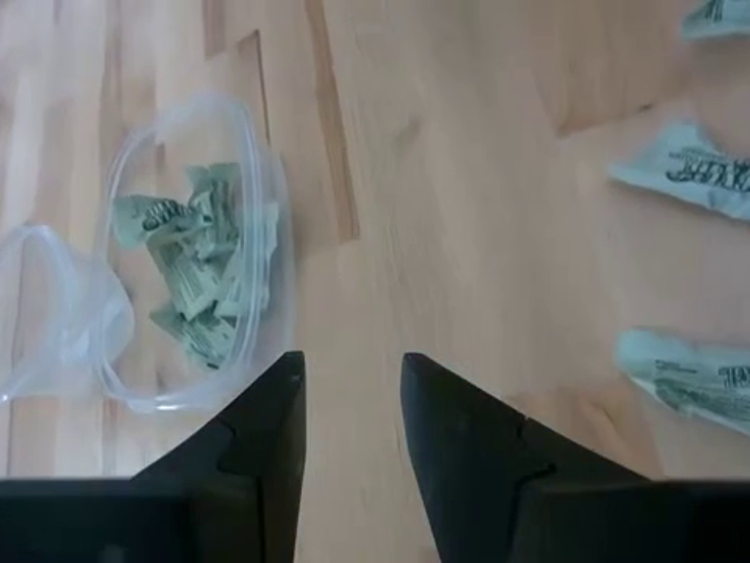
Question: Tell me whether the pale green Stevia packet seen at (682,169) is left or right of the end effector.
Options: right | left
Answer: right

Question: where's the container seen at (199,135) from the tool tip, lateral vertical and depth
Options: right by 0.078 meters, down by 0.037 meters, forward by 0.224 meters | right by 0.078 meters, up by 0.037 meters, forward by 0.224 meters | left by 0.078 meters, up by 0.037 meters, forward by 0.224 meters | left by 0.078 meters, down by 0.037 meters, forward by 0.224 meters
Answer: left by 0.078 meters, up by 0.037 meters, forward by 0.224 meters

Question: by how far is the pale green Stevia packet seen at (682,169) above or below the gripper axis in the wrist cam image
Options: down by 0.035 meters | up by 0.035 meters
Answer: up by 0.035 meters

